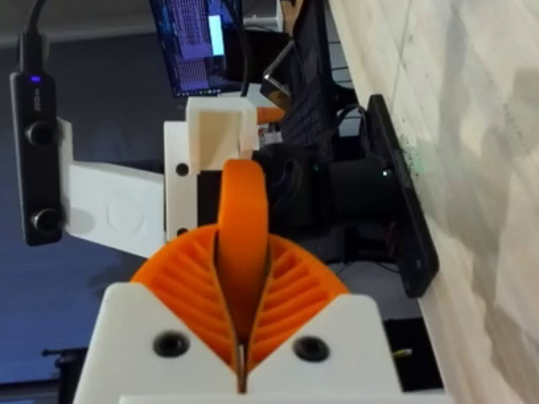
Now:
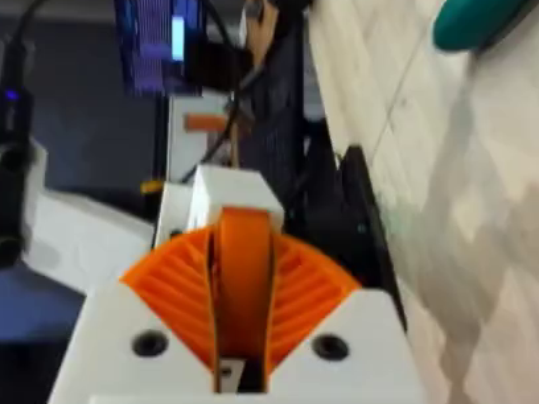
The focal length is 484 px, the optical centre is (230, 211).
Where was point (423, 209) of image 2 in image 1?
[438, 136]
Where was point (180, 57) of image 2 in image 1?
[220, 52]
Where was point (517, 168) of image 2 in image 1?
[507, 69]
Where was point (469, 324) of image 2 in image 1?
[489, 234]
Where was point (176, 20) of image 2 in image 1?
[212, 17]
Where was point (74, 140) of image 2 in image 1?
[133, 149]
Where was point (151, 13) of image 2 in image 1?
[187, 15]
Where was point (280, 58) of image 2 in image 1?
[306, 29]
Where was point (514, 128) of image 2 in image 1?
[501, 31]
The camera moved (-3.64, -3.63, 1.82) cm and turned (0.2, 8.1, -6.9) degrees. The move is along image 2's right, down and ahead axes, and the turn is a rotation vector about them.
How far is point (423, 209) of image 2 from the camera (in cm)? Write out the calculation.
Match in image 1: (438, 136)
Lens distortion: small
With the camera's turn undone = (438, 136) rotated by (-0.2, -8.1, 6.9) degrees = (368, 162)
Parallax in x = 368 - 423 = -55 px
Pixels from centre = 368 - 230 = 138 px
Depth = (focal length * move right - pixels from centre * move ahead) / parallax = (484 * (-3.64) - 138 * 1.82) / (-55) = (-1761.76 - 251.16) / (-55) = -2012.92 / (-55) = 36.6 cm
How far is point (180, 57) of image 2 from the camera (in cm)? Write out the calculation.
Match in image 1: (220, 52)
Lens distortion: small
With the camera's turn undone = (220, 52) rotated by (-0.2, -8.1, 6.9) degrees = (171, 48)
Parallax in x = 171 - 180 = -9 px, too small to triangulate
Estimated depth ~ 181.6 cm
